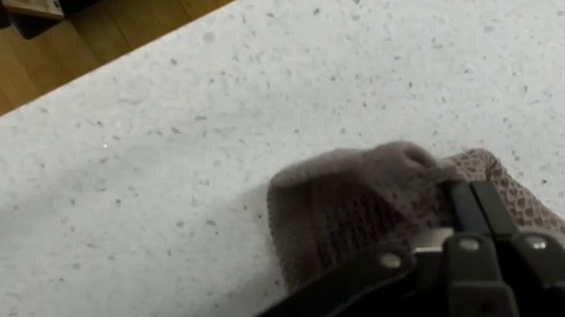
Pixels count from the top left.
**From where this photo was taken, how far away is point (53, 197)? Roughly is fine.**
239 millimeters

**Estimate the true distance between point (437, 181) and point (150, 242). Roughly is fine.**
130 millimeters

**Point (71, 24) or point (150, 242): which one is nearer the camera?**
point (150, 242)

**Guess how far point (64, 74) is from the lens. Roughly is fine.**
1082 millimeters

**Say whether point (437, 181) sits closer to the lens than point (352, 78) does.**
yes

